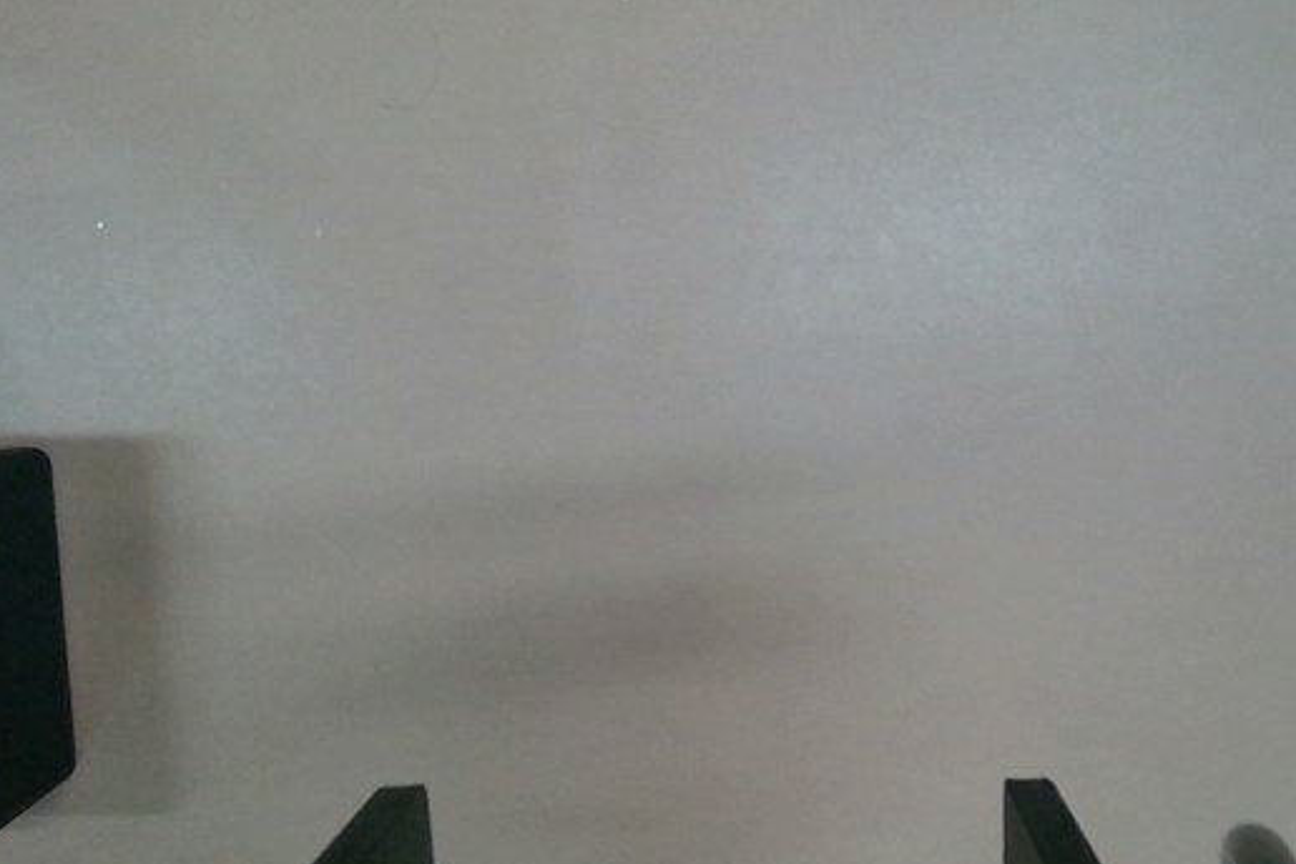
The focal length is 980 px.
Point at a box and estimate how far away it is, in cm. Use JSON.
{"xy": [11, 631], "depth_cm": 57.4}
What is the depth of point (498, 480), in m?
0.614
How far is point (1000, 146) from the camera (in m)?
0.584
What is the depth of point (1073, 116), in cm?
58.1
